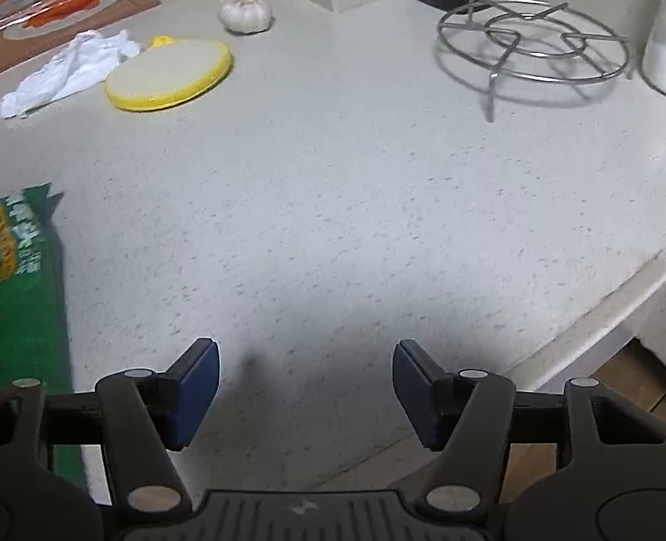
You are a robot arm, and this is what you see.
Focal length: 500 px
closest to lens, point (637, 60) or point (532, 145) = point (532, 145)
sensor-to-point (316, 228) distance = 26.8 centimeters
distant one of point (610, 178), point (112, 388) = point (610, 178)
